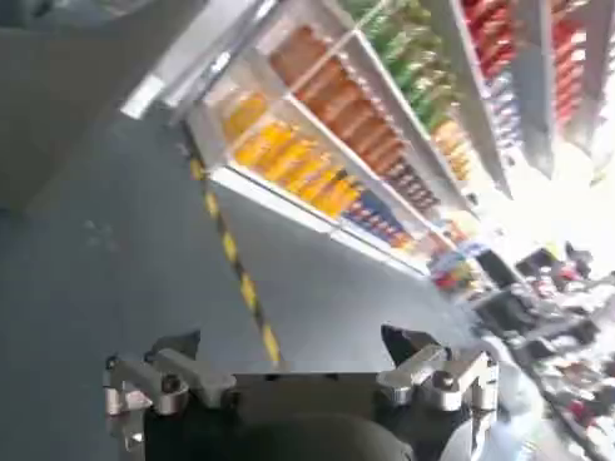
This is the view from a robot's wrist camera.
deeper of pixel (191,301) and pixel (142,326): pixel (191,301)
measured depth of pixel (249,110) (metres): 1.59
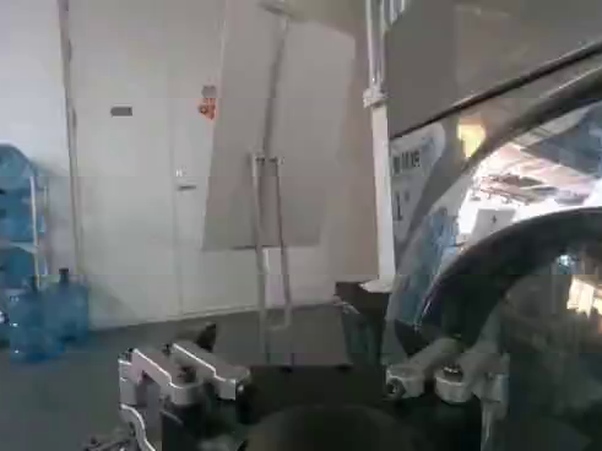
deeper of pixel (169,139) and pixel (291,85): pixel (169,139)
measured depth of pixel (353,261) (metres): 3.43
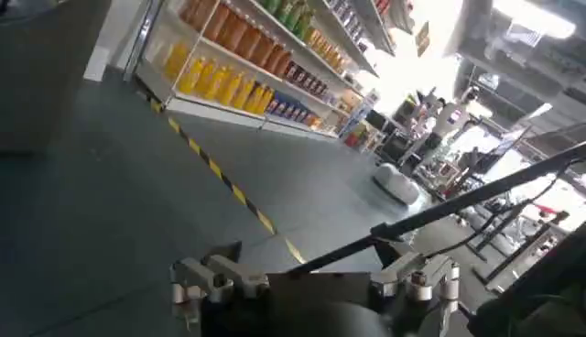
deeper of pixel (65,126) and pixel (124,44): pixel (124,44)
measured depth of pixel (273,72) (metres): 2.13
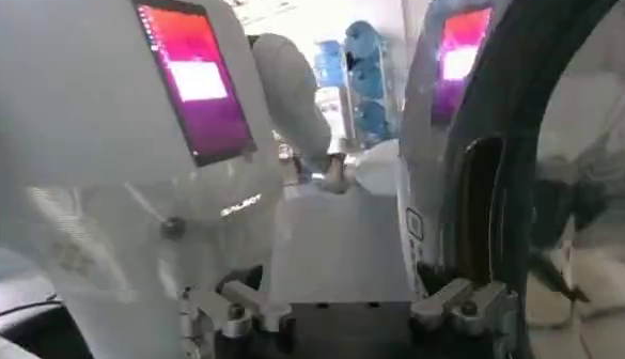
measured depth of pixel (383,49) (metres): 3.04
